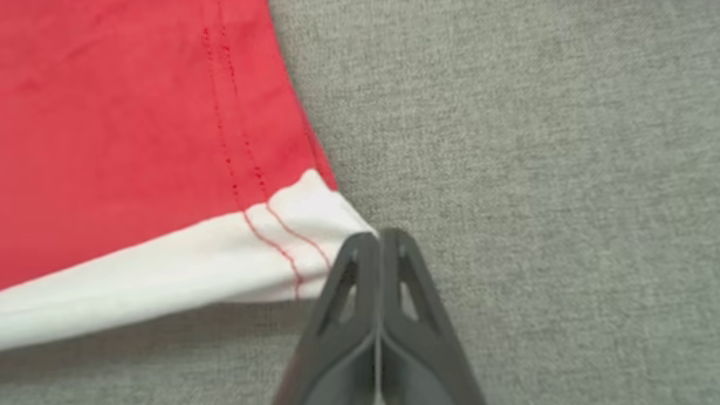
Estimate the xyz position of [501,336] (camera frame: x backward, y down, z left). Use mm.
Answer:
(-120, 28, -30)

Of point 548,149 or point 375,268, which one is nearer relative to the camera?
point 375,268

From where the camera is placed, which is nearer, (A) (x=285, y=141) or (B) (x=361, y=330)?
(B) (x=361, y=330)

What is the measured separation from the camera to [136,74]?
0.168 m

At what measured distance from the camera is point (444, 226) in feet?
0.430

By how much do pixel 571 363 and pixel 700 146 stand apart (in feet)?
0.183

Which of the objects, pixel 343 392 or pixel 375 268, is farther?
pixel 375 268

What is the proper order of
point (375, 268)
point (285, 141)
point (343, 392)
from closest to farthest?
point (343, 392)
point (375, 268)
point (285, 141)

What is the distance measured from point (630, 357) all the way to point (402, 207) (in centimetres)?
5.6

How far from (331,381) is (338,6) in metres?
0.120

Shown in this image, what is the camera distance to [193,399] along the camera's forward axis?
129 millimetres

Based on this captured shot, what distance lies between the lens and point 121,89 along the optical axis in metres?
0.167

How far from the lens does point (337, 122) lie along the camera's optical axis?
14.8 cm

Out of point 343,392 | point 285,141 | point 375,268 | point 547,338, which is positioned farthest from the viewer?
point 285,141

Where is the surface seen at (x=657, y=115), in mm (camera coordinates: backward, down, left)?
(-131, -20, -68)

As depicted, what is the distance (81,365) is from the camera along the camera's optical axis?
138mm

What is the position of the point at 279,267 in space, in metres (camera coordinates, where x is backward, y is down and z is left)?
(-0.123, 0.014, 0.017)

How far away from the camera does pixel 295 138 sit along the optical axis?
14.3 cm

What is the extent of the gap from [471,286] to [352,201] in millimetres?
34

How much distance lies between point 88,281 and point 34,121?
6.3 cm

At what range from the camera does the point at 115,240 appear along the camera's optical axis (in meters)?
0.144

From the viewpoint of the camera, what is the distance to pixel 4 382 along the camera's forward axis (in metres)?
0.140

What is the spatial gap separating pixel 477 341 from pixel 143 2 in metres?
0.142
